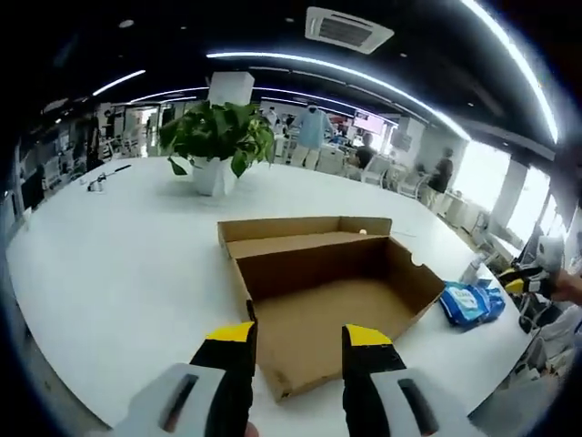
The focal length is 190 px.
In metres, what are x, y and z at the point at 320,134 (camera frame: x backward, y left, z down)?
(-2.444, -0.289, -1.467)

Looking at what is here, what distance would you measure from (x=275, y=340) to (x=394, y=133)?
3857mm

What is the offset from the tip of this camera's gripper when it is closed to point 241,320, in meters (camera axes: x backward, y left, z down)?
(-0.113, 0.078, 0.064)

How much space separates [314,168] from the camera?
9.327 feet

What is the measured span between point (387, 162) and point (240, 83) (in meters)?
4.33

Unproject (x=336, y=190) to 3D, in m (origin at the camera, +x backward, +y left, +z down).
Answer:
(-0.822, -0.162, -0.206)

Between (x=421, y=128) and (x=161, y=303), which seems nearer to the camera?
(x=161, y=303)

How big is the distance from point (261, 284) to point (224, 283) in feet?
0.22

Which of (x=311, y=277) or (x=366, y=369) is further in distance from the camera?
(x=311, y=277)

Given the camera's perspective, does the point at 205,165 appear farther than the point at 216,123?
Yes

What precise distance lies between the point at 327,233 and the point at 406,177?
9.650 feet

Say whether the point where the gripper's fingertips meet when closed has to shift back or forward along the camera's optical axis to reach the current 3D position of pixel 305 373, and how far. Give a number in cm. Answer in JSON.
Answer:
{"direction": "forward", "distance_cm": 6.4}

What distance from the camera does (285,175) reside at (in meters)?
0.86

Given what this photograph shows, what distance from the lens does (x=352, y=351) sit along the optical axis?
0.251 ft

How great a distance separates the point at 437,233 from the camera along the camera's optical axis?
706 millimetres

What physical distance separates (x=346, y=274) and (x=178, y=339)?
302mm

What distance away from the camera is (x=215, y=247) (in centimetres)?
35.5

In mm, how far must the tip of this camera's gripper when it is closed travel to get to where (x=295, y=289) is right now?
185

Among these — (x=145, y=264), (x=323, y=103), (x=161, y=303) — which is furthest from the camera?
(x=323, y=103)

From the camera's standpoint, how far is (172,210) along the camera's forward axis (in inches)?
16.93

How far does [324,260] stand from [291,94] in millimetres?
6581

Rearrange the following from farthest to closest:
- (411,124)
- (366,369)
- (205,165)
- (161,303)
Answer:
(411,124) → (205,165) → (161,303) → (366,369)

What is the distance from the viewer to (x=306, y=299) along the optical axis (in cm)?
29.3

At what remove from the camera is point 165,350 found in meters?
0.17

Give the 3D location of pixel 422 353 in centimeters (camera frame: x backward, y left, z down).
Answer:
(-22.5, -20.1, 19.1)

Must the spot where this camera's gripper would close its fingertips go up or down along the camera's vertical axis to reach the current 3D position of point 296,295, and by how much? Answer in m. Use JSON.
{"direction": "down", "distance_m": 0.041}

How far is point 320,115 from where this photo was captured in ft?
7.49
